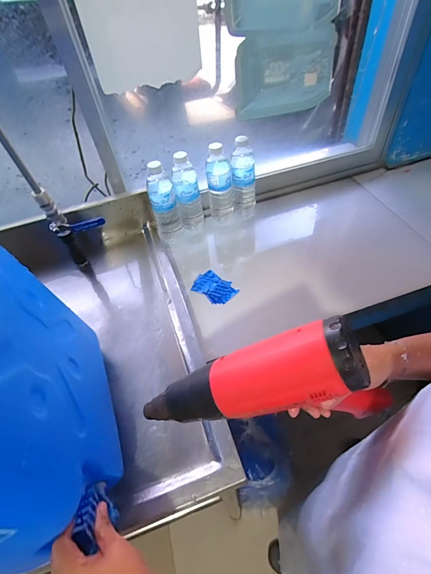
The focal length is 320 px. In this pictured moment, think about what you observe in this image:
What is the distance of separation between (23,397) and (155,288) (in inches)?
15.74

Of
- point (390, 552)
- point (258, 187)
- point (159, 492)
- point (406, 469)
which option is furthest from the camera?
point (258, 187)

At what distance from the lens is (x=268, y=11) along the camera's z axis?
58.0 centimetres

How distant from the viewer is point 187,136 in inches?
28.15

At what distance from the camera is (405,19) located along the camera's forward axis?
0.684m

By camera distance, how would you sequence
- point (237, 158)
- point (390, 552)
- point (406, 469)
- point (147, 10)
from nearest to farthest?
point (390, 552), point (406, 469), point (147, 10), point (237, 158)

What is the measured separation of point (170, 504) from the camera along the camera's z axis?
42.7cm

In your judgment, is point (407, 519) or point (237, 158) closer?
point (407, 519)

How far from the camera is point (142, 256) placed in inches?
33.23

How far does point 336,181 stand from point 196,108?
0.903 meters

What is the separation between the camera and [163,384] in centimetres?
54.0

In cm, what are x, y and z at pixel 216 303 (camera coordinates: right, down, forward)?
(0.2, 3.6, 68.5)

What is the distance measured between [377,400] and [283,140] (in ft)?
2.273

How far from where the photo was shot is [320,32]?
2.110 ft

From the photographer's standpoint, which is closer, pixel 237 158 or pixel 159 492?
pixel 159 492

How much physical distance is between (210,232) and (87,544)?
69.8 cm

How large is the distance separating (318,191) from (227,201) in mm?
296

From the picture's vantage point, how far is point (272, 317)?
64.3 cm

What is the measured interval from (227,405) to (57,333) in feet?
0.808

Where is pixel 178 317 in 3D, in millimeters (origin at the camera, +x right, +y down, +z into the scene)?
(-72, 60, 619)

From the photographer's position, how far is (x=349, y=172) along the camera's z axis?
3.036 ft

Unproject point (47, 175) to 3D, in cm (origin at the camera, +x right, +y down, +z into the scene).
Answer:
(-38.0, -25.3, 71.5)

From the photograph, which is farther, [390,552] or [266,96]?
[266,96]
